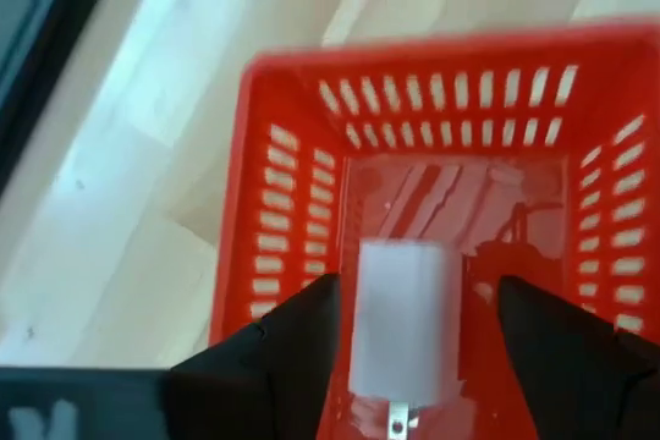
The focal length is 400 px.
- the small white charger block at pixel <408, 297> z distance from camera: 101 millimetres.
- gripper opening for the small white charger block at pixel <408, 297>: 30 millimetres.
